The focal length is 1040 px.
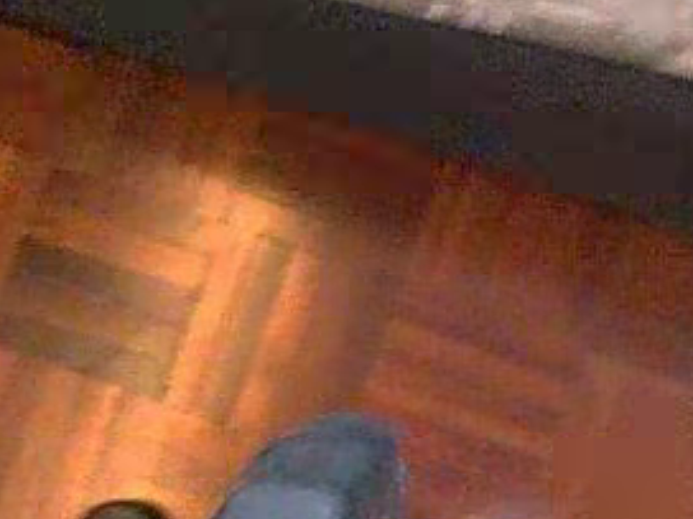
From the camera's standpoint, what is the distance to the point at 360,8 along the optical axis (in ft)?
1.624

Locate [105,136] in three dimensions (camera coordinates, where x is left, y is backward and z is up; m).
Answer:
(0.162, -0.751, 0.081)

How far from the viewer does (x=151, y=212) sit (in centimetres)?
73.5

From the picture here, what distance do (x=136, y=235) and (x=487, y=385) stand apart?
0.260 m

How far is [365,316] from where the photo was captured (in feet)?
2.314

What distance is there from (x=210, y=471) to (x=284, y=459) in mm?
638

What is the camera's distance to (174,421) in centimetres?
70.7

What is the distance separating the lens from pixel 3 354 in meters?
0.729

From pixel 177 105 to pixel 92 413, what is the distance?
0.717ft

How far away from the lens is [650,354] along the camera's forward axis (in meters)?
0.677

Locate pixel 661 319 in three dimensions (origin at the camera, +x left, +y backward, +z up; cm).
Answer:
(-21.4, -68.1, -4.0)

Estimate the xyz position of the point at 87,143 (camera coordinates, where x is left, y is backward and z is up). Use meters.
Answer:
(0.174, -0.751, 0.076)

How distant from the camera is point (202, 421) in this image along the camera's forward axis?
0.705 metres

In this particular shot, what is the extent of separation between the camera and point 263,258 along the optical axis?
721mm

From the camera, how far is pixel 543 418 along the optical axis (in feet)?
2.225
